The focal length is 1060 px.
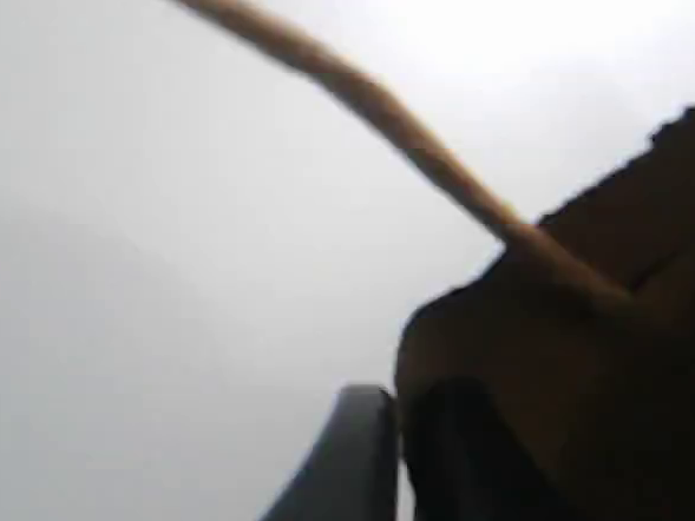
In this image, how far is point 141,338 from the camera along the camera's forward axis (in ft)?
0.954

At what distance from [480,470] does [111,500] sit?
0.665 feet

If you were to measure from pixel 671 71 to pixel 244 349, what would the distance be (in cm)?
19.2

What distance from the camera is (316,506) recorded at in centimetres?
8.9

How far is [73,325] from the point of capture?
0.936 feet

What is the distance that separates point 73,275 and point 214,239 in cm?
4.0

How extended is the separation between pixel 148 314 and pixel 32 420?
0.040 metres

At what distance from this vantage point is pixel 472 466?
96 mm

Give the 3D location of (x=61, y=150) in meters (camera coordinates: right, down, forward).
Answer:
(-0.078, -0.030, 0.294)

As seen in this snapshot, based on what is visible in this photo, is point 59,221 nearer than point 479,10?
Yes

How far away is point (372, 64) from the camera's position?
13.22 inches

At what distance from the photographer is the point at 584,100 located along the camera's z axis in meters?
0.364

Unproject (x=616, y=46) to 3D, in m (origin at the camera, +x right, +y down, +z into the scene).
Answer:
(0.096, -0.077, 0.375)

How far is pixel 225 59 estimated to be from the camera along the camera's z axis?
31.8 centimetres

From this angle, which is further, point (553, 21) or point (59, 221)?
point (553, 21)

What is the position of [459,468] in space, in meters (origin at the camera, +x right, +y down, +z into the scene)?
(0.010, 0.019, 0.096)

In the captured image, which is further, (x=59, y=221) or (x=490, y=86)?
(x=490, y=86)

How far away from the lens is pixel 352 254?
31.9 centimetres

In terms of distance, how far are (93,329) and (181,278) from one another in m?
0.027

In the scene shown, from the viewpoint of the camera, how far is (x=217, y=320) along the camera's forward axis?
0.300 meters
